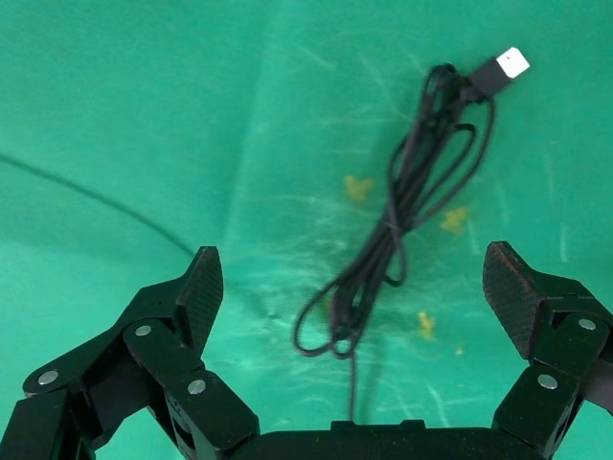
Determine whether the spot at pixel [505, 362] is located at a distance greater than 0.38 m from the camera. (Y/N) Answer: N.
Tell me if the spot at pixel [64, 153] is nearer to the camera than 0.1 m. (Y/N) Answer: N.
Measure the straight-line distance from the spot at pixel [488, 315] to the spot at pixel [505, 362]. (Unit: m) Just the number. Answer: 0.033
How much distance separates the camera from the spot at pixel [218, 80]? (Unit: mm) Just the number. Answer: 184
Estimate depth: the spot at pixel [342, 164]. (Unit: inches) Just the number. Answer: 7.9
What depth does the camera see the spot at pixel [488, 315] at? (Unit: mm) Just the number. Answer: 229
